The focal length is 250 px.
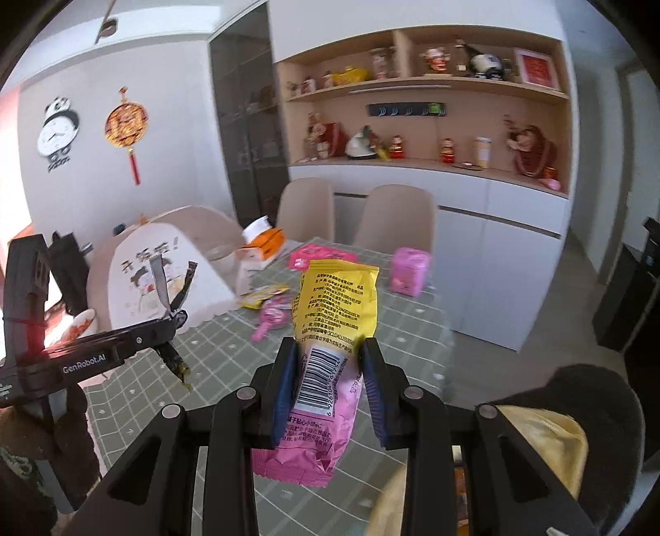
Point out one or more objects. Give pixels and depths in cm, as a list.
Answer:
- shelf wall [433, 124]: 116.3 cm

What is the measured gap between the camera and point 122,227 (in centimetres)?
87.2

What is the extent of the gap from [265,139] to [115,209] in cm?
129.3

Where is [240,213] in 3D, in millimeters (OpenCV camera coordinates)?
(-825, -622, 2232)

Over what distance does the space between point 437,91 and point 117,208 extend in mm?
2310

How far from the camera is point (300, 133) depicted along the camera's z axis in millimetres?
1561

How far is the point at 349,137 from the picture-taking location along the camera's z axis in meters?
1.533

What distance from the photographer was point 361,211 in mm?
1451

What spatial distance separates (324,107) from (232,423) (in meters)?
1.915

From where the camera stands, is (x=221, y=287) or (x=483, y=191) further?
(x=483, y=191)

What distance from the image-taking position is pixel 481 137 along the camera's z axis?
101.8cm

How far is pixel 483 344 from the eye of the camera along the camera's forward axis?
1330mm

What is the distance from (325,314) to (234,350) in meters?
0.435

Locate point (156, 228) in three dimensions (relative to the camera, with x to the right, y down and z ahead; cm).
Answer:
(-48.6, -14.6, 59.2)

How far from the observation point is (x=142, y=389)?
1.293ft

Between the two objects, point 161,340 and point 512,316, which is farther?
point 512,316

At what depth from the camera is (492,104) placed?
89.3 cm

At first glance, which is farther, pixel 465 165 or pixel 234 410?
pixel 465 165
